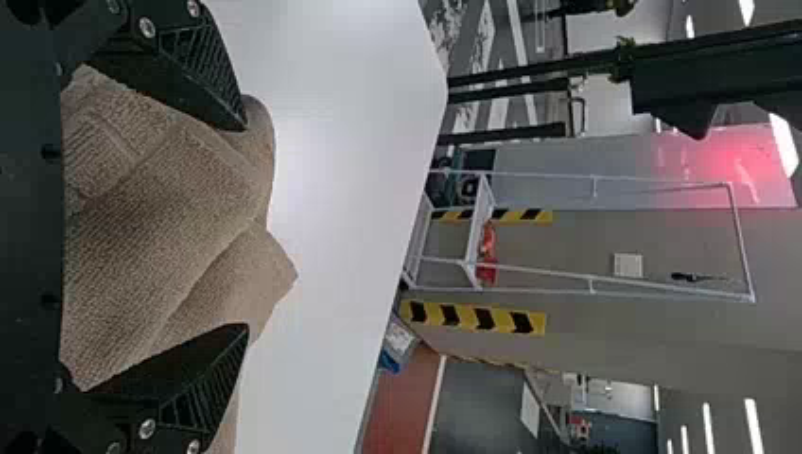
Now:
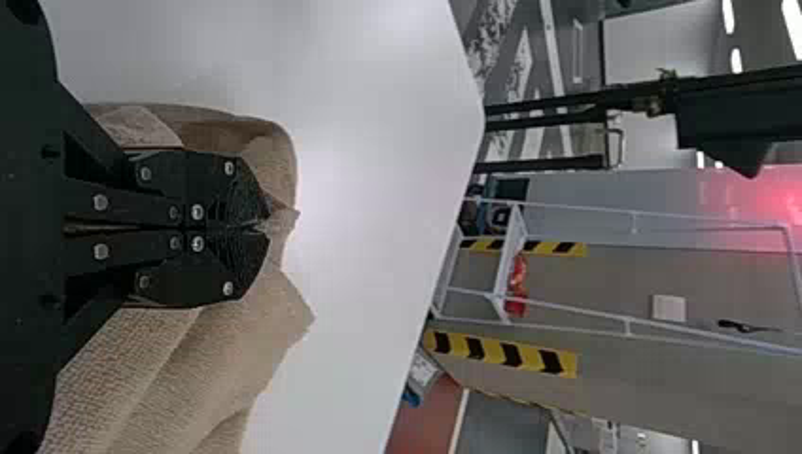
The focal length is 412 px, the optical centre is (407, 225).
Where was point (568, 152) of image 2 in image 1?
[533, 121]
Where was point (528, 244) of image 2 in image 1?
[496, 213]
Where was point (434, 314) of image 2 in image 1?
[408, 284]
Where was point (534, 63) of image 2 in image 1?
[497, 33]
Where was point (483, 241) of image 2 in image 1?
[453, 211]
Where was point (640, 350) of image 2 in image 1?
[603, 306]
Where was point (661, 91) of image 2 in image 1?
[616, 59]
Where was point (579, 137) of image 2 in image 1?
[543, 106]
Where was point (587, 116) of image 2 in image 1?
[550, 85]
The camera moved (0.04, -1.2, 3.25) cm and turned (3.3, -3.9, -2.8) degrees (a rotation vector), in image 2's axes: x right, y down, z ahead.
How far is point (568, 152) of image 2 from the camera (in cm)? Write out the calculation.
In image 1: (533, 121)
Lens distortion: small
Corrected for the turn = (533, 121) rotated by (-3.3, 3.9, 2.8) degrees = (567, 151)
Shift in x = 567 − 568 = -1 px, too small to triangulate
Depth ≈ 585.9 cm
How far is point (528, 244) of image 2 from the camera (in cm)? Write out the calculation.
In image 1: (496, 213)
Lens distortion: small
Corrected for the turn = (496, 213) rotated by (-3.3, 3.9, 2.8) degrees = (526, 242)
Shift in x = 526 − 528 = -2 px, too small to triangulate
Depth ≈ 235.2 cm
